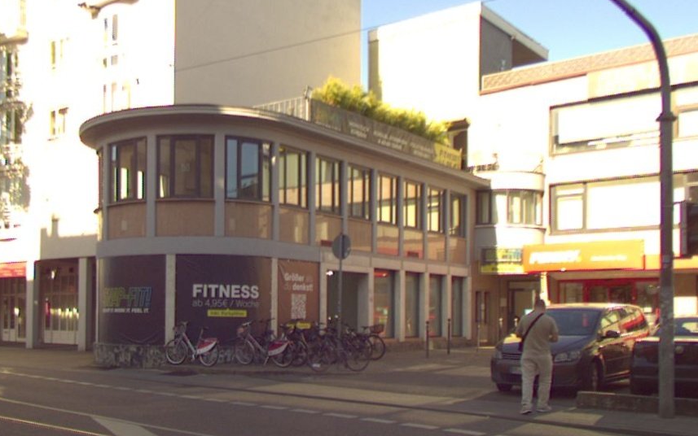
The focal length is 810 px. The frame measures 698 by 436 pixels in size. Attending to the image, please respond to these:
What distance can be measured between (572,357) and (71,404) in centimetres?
876

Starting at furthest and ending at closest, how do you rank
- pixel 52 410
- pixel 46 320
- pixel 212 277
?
pixel 46 320
pixel 212 277
pixel 52 410

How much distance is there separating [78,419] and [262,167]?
11673 mm

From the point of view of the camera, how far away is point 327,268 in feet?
78.8

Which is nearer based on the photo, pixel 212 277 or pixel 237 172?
pixel 212 277

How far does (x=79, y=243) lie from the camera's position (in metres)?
29.4

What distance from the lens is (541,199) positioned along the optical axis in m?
34.1

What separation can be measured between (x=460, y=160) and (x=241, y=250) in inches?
575

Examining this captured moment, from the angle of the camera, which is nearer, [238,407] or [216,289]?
[238,407]

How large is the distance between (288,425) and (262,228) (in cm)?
1028

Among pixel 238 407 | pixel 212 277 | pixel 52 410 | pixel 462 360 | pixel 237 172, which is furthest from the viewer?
pixel 462 360

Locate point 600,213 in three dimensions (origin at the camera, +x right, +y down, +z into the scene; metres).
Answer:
(9.30, -0.06, 33.38)

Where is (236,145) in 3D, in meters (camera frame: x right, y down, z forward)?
(-2.98, -1.88, 21.49)

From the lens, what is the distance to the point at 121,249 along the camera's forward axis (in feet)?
69.3

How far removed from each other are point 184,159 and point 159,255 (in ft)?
15.3

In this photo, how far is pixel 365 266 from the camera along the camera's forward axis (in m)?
25.9

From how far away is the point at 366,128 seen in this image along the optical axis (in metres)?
27.6

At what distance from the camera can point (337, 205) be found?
2504cm

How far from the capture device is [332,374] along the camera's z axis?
64.4 feet

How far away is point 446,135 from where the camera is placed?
32.4m

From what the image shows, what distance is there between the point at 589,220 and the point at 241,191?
661 inches

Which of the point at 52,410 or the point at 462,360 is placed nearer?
the point at 52,410

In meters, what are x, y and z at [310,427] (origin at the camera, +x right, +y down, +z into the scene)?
(-0.54, 2.92, 11.57)
